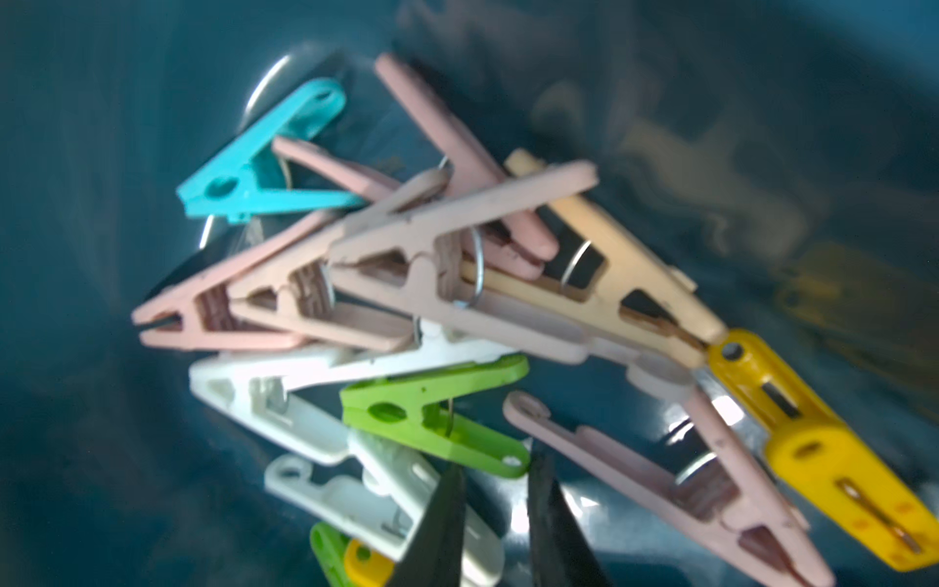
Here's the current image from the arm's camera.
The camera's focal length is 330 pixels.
Which one, up or down in the camera frame, makes the tool point straight at the beige-pink plastic clothespin at (207, 328)? up
Gripper needs to face the mint green clothespin at (392, 408). What's the shift across and up/down in inches? Round it. Don't use digits. left: one inch / up: one inch
To get my fingers lined up with the beige-pink plastic clothespin at (207, 328), which way and how far do I move sideways in inches? Round it. Don't use digits. left: three inches
